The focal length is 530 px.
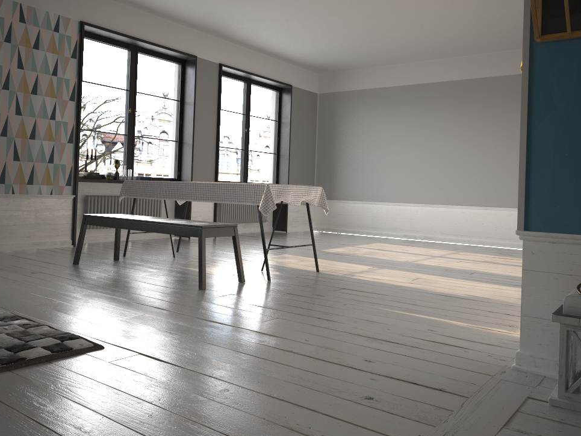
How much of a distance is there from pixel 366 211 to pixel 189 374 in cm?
764

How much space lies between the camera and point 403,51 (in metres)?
8.26

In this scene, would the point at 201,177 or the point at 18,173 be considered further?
the point at 201,177

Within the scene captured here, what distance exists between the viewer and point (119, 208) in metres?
6.90

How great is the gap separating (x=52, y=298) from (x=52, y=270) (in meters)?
1.19

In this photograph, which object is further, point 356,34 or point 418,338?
point 356,34

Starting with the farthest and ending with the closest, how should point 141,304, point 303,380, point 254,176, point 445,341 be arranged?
point 254,176 → point 141,304 → point 445,341 → point 303,380

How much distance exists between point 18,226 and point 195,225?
2807 millimetres

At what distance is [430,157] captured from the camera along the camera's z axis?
28.8 feet

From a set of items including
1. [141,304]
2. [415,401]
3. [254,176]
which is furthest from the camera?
[254,176]

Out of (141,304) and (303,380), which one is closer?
(303,380)

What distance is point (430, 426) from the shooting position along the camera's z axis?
5.68 ft

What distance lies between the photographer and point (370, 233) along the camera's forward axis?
9.47 meters

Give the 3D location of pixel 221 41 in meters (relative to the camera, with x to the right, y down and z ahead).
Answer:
(-1.05, -2.68, 7.92)

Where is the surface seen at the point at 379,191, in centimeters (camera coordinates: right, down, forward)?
(157, -47, 937)

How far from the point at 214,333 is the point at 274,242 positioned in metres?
4.80

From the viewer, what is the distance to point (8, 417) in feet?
5.53

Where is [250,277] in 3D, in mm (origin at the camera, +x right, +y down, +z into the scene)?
(-332, 494, 4496)

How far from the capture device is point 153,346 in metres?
2.46

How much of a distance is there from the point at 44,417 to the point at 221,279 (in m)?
2.67

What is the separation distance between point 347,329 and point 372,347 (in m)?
0.32

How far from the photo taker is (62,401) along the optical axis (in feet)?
5.97

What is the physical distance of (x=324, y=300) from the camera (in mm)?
3637
